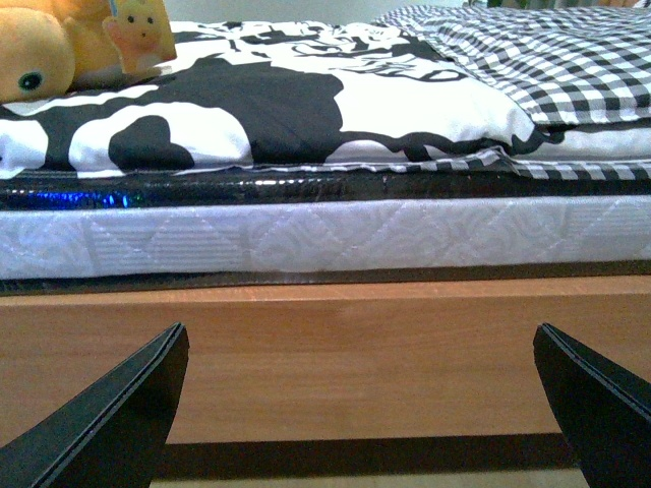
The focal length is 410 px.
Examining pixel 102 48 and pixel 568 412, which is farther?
pixel 102 48

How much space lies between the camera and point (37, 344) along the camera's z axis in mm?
299

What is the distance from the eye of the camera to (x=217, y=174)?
275 mm

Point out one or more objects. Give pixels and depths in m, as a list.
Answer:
- toy [47,50]: 0.315 m

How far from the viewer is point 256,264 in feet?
0.978

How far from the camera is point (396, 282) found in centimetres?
31.0

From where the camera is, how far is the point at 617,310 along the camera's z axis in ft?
0.986

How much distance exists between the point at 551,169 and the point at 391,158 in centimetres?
11.2

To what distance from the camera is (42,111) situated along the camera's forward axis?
0.300m

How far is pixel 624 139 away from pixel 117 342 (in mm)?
400

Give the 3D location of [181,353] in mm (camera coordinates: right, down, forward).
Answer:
(-33, 24, 92)

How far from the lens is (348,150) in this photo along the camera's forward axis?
0.917 feet

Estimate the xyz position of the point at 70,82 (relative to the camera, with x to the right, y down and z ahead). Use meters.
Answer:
(-0.214, -0.139, 0.337)

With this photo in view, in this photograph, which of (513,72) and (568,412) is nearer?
(568,412)

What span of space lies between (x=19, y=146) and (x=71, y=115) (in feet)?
0.136

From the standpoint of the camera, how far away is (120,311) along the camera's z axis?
287 millimetres

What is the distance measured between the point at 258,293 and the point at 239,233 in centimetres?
4.6

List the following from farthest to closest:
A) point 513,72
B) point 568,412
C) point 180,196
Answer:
1. point 513,72
2. point 180,196
3. point 568,412
